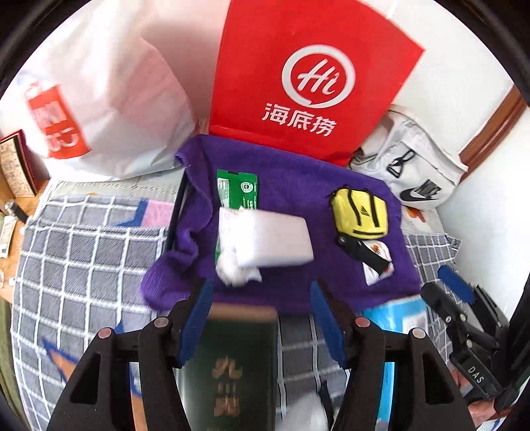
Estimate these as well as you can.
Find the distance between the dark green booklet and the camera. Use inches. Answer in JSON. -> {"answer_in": 4.4}
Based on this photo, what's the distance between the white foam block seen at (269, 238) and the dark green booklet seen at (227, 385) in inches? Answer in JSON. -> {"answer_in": 5.3}
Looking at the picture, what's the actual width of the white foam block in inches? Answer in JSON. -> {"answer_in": 2.1}
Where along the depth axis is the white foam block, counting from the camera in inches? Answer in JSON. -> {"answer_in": 7.6}
